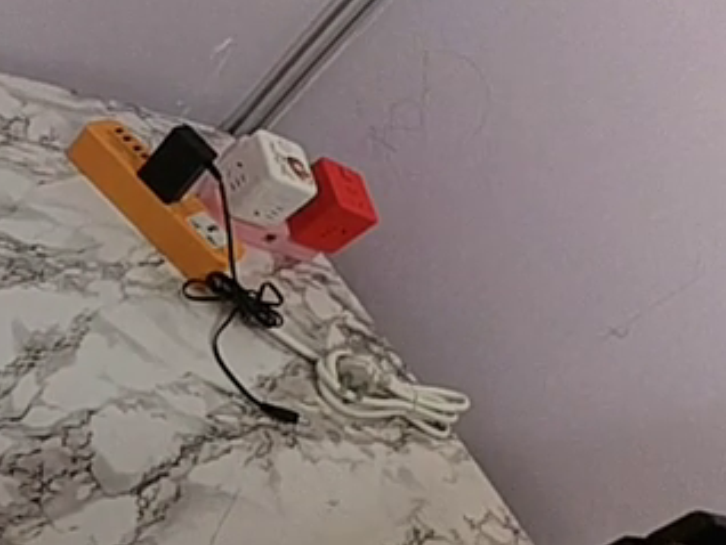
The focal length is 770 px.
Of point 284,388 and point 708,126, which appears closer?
point 284,388

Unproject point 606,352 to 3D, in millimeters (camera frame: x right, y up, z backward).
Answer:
(230, -71, -704)

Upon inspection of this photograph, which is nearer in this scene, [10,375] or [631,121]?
[10,375]

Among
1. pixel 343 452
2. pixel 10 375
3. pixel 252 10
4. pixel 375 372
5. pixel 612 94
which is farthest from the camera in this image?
pixel 252 10

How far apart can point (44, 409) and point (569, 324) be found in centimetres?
50.6

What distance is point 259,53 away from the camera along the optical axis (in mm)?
826

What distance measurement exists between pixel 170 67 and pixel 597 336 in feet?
1.62

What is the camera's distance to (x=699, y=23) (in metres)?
0.68

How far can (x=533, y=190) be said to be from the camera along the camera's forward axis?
750mm

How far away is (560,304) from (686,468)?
0.20 m

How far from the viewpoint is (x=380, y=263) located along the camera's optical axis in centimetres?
82.2

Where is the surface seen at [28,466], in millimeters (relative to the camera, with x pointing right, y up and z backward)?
(-159, -89, -334)

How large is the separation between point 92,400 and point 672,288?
0.52 metres

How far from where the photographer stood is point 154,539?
14.16 inches

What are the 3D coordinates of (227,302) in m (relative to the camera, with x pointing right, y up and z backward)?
(-0.103, -0.022, -0.583)

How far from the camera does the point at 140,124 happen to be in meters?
0.71

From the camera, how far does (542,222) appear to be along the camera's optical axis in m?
0.74

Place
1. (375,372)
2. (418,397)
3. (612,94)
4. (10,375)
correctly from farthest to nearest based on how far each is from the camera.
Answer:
(612,94)
(418,397)
(375,372)
(10,375)

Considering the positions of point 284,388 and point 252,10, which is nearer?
point 284,388

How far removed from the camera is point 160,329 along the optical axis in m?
0.50

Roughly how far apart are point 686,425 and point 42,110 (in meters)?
0.63

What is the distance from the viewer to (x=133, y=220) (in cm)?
56.7

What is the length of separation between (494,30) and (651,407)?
16.03 inches
